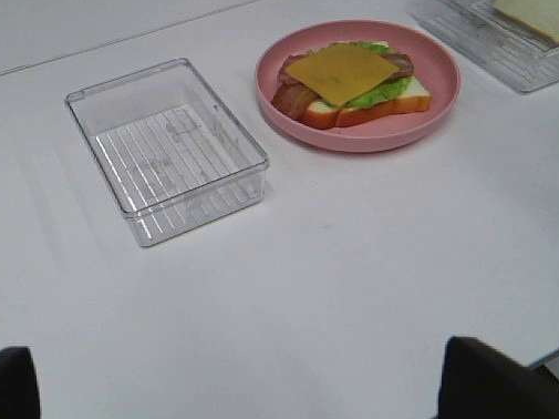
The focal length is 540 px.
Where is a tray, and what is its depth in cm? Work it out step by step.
Position in the image: (179, 163)
Edge pixels: (105, 177), (232, 114)
Span in the image = sqrt((232 - 105)**2 + (177 - 114)**2) = 142 px
Real span ~ 13.8 cm
Depth = focal length * real span / span in the image = 540 * 13.8 / 142 = 52.5 cm
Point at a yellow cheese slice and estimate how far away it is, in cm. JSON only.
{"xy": [342, 71], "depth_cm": 56.5}
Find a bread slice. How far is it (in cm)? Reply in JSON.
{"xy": [556, 17], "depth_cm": 61.6}
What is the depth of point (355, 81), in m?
0.554
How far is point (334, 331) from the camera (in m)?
0.407
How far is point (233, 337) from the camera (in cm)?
40.9
